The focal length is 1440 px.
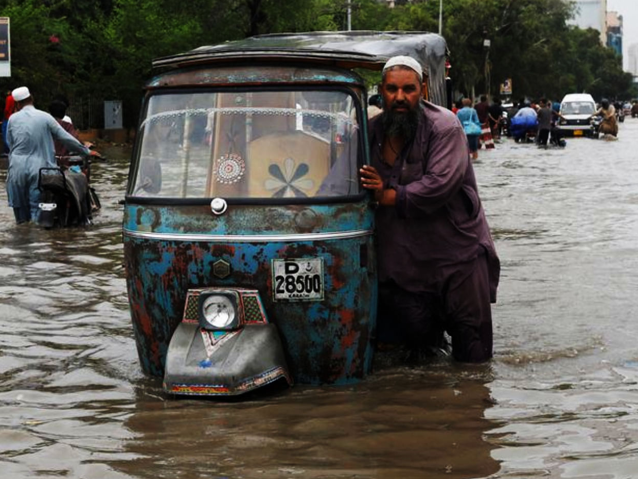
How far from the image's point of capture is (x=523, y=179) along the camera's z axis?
2602cm

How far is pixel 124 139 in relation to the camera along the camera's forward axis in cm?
5058

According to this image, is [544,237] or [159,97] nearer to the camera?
[159,97]

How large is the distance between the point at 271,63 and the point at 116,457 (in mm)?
2223

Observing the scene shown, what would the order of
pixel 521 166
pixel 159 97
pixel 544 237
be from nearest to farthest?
pixel 159 97 < pixel 544 237 < pixel 521 166

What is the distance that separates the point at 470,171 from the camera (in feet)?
24.8

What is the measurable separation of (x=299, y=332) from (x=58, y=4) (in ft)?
148

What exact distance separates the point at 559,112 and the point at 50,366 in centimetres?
4349

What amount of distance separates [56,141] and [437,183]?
1064 centimetres

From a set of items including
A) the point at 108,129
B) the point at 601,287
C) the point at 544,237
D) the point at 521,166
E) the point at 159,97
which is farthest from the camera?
the point at 108,129

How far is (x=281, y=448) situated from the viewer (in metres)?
6.24

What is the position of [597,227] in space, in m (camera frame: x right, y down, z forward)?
(3.14, -0.13, 16.22)

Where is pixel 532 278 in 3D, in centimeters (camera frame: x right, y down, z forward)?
(178, 33, 1199)

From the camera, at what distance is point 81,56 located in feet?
165

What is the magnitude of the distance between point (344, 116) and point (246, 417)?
161 cm

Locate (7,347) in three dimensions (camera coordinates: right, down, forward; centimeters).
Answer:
(-194, 68, 895)

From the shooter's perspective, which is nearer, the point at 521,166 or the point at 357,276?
the point at 357,276

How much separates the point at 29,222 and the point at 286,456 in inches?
430

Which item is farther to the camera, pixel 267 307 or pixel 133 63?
pixel 133 63

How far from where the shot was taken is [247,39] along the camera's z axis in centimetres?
1744

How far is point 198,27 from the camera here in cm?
5083

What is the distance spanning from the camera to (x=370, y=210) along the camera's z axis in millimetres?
7275

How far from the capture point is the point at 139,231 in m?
7.25
